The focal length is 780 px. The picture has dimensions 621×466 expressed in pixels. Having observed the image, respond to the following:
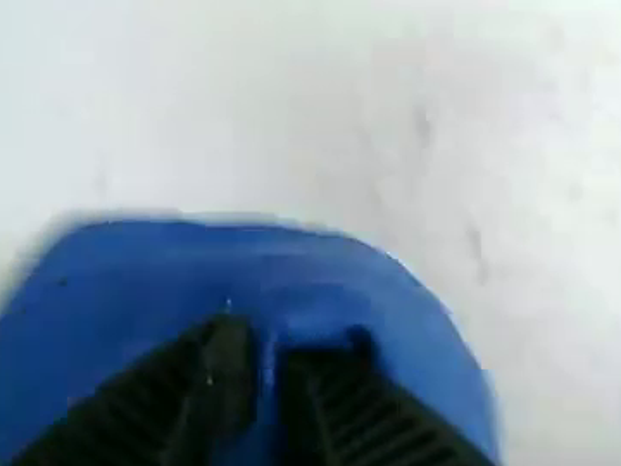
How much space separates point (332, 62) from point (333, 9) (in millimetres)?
29

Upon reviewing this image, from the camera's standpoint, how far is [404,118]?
35.5cm

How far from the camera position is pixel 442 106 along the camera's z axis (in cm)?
35.5

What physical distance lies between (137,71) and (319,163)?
0.104 meters

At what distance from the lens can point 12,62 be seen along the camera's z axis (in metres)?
0.389

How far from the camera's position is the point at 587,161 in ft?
1.111

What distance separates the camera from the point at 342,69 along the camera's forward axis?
1.202 ft

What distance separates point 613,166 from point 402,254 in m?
0.096

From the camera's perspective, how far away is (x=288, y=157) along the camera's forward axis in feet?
1.170

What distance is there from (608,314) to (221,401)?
0.784ft

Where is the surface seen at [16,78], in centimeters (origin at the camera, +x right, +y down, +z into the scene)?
(-14.7, -7.7, 38.6)

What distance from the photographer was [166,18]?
38.7 centimetres

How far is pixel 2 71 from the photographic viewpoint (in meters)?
0.388

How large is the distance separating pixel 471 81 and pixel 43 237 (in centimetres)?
20.9

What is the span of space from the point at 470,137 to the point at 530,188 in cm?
3.5

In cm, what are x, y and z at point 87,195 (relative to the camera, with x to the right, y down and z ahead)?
(-10.5, -1.7, 36.3)

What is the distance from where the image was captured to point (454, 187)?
34.3 centimetres

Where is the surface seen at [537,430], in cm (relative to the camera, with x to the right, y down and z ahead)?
(8.9, 7.8, 31.0)
